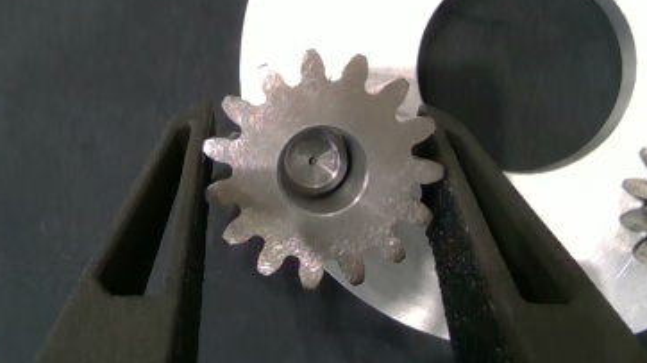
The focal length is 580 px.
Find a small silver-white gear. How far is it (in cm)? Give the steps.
Pixel: (322, 186)
Endpoints: (228, 227), (421, 118)
Size in the image = √((421 − 228)² + (227 − 118)²) = 222 px
Actual size ≈ 3.9 cm
Distance from the camera = focal length × actual size / size in the image = 580 × 3.9 / 222 = 10.2 cm
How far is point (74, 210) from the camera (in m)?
0.162
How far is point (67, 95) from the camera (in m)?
0.160
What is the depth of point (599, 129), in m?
0.141
